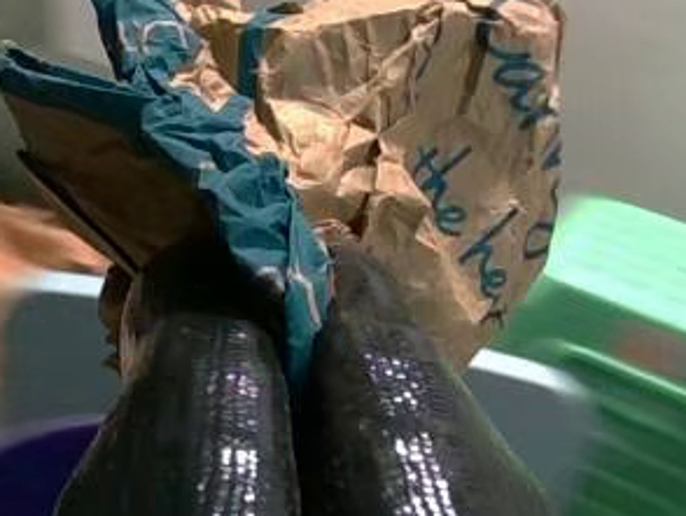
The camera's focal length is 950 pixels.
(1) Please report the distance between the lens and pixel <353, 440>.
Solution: approximately 6.6 centimetres
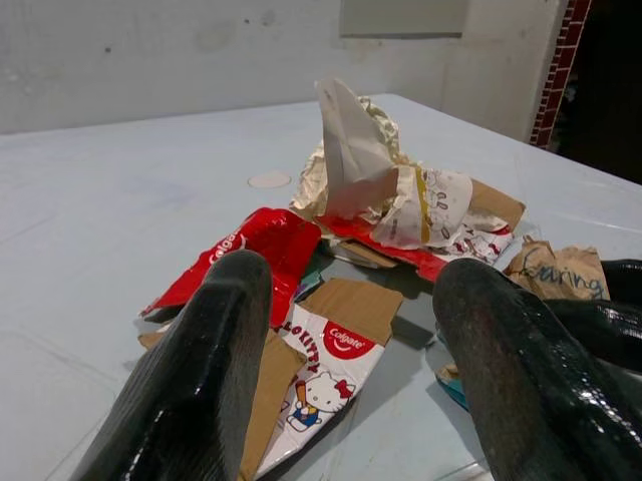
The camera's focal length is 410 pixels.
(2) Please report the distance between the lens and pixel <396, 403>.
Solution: approximately 20.5 centimetres
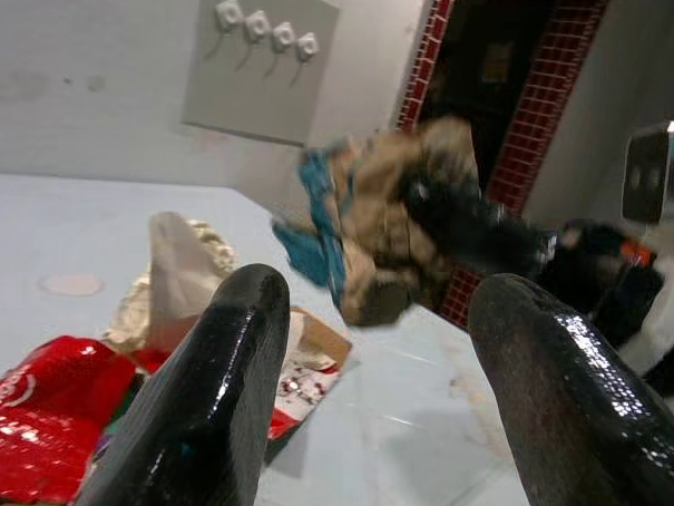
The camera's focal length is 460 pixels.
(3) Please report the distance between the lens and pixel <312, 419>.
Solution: approximately 33.7 centimetres
